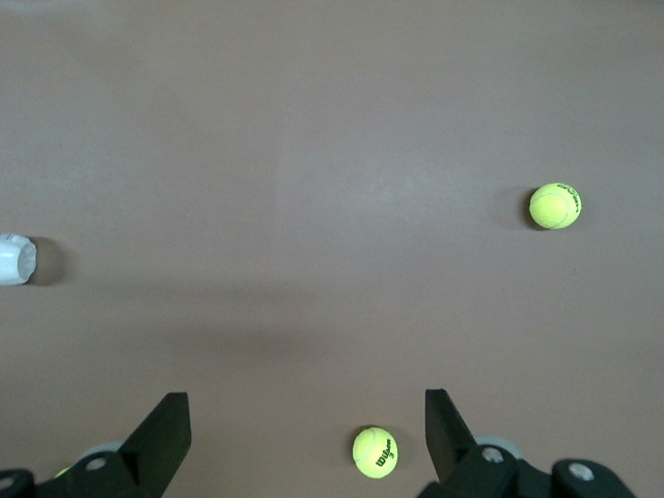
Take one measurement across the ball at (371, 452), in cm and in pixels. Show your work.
Physical size ≈ 6.7 cm
Opposite edges: (352, 452), (397, 452)
Size in pixels = 397 - 352 = 45 px
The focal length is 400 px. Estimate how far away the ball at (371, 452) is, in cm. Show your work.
Distance from the camera = focal length * physical size / size in pixels = 400 * 6.7 / 45 = 59.6 cm
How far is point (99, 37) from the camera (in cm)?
59.7
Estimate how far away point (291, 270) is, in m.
0.620
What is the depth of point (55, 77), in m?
0.601
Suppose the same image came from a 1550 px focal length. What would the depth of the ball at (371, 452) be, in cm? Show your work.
Distance from the camera = focal length * physical size / size in pixels = 1550 * 6.7 / 45 = 230.8 cm
